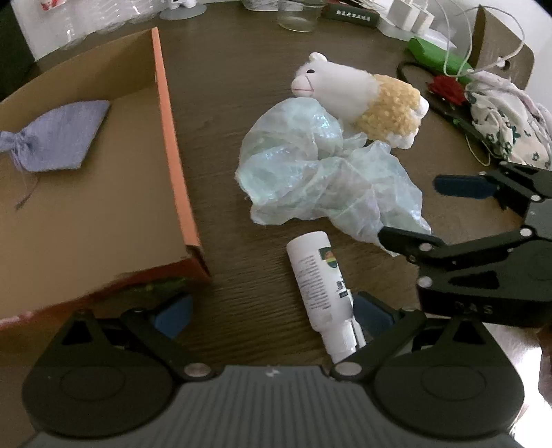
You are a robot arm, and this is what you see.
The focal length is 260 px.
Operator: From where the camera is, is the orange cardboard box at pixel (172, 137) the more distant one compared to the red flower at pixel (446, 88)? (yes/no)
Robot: No
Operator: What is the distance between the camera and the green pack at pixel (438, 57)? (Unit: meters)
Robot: Measured from the camera, the green pack at pixel (438, 57) is 0.304 m away.
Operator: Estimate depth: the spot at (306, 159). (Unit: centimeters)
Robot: The spot at (306, 159) appears at a camera distance of 15.5 cm.
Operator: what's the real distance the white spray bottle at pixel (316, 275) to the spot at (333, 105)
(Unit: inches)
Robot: The Euclidean distance from the white spray bottle at pixel (316, 275) to the spot at (333, 105) measures 5.1 in.
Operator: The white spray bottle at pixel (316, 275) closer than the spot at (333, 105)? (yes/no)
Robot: Yes
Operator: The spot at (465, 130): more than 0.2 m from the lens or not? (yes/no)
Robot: Yes
